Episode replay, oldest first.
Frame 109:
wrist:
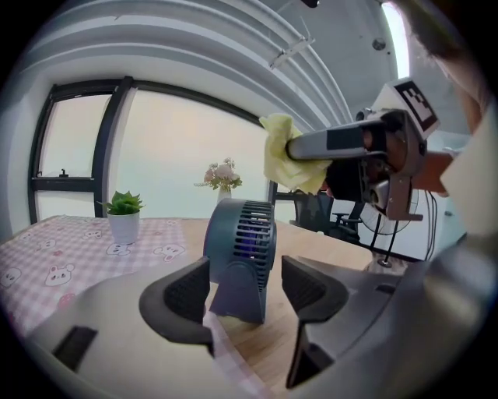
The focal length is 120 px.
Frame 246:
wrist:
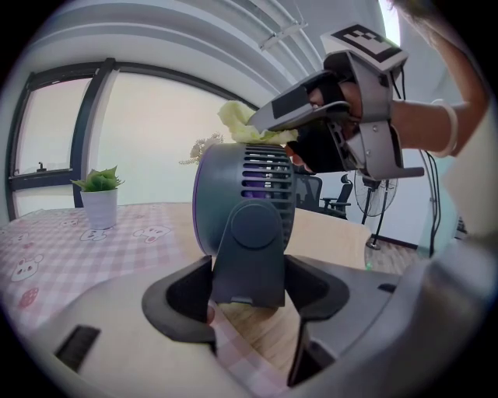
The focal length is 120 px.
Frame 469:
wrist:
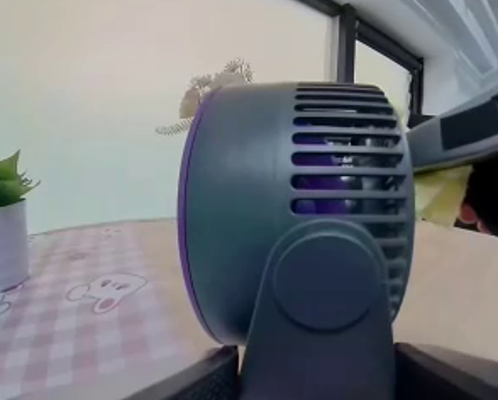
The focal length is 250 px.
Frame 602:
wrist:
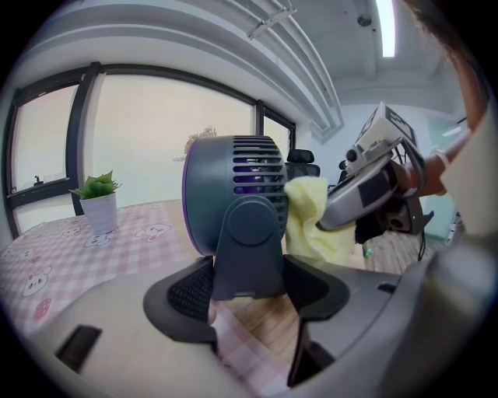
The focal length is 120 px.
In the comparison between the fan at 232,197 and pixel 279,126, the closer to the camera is the fan at 232,197.
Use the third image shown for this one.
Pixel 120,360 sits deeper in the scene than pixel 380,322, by 107 millimetres.
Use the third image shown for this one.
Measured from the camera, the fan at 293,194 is 78 millimetres away.
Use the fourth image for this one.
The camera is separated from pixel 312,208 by 73 millimetres.
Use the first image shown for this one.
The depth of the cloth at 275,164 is 134 millimetres.
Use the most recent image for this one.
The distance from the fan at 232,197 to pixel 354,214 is 96 millimetres.
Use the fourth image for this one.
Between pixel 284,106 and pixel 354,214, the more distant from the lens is pixel 284,106.
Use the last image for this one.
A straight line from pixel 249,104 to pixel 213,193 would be 1619 millimetres long.
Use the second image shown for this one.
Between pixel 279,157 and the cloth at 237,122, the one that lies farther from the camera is the cloth at 237,122.
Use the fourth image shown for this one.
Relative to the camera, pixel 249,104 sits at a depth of 1215 millimetres.
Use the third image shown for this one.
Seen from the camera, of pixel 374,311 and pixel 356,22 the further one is pixel 356,22.
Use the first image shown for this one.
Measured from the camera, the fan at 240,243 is 123 millimetres away.
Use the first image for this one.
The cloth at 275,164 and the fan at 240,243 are 98 millimetres apart.
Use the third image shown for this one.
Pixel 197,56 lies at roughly 1006 millimetres from the camera.
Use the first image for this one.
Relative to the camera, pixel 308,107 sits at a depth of 1163 millimetres.
